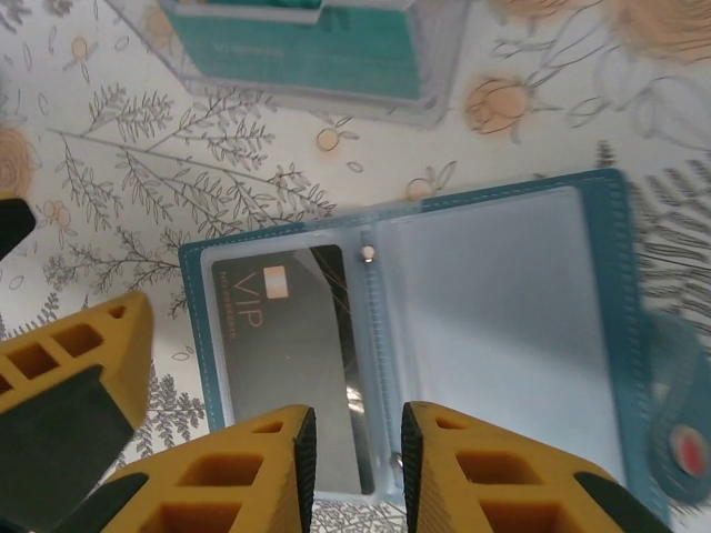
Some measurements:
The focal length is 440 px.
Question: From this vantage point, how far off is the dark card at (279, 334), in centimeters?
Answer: 15.7 cm

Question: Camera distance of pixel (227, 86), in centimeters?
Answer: 17.0 cm

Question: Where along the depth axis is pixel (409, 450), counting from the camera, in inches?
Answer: 3.3 in

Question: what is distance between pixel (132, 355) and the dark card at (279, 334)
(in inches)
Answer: 1.9 in

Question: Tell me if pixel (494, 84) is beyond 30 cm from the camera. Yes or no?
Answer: No

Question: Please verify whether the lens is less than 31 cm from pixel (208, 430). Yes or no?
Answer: Yes

